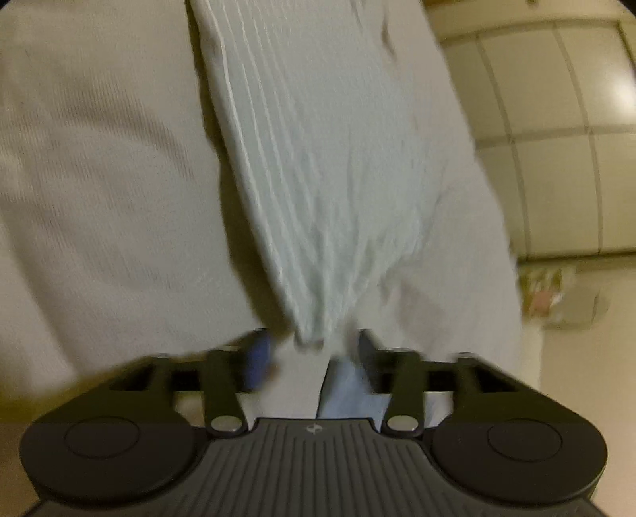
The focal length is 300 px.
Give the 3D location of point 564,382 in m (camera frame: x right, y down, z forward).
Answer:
(1.076, 0.495, 0.921)

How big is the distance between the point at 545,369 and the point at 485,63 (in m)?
1.694

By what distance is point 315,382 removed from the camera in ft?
0.681

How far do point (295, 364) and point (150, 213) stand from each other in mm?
132

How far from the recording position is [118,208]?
11.6 centimetres

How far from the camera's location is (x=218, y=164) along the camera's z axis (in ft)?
0.551

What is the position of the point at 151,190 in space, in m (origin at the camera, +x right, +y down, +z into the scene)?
(-0.088, -0.042, 0.131)

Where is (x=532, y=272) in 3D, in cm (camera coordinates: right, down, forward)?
(135.3, 0.6, 156.6)

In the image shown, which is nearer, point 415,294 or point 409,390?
point 409,390

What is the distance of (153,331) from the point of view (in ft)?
0.426

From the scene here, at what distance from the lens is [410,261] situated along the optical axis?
34.7cm

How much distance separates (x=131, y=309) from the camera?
0.398ft

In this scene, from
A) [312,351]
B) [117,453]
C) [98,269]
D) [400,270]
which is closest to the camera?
[117,453]

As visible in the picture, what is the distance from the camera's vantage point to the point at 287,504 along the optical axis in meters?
0.037

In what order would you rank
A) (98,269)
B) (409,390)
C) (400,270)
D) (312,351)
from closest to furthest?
(409,390) < (98,269) < (312,351) < (400,270)

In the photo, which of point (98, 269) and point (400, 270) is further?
point (400, 270)

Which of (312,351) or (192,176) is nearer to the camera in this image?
(192,176)

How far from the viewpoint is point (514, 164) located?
55.24 inches

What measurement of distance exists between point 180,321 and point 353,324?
156mm

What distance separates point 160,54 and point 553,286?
2017mm

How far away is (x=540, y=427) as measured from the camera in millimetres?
46

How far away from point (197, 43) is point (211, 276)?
16.0 centimetres

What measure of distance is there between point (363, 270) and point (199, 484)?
252mm
